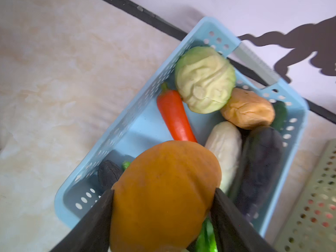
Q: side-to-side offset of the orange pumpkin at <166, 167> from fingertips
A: 0.4 centimetres to the right
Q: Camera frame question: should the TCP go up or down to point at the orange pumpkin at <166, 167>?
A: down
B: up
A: B
